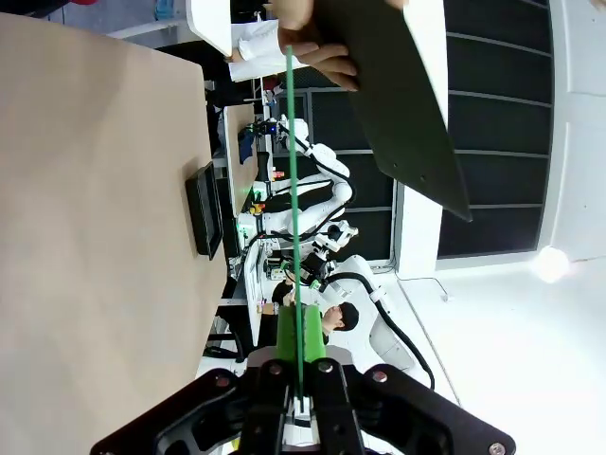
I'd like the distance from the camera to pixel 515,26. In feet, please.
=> 12.7 feet
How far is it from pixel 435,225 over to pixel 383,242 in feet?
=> 2.9 feet
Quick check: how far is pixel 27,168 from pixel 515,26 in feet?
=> 19.6 feet
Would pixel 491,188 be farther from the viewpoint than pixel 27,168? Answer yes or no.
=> yes
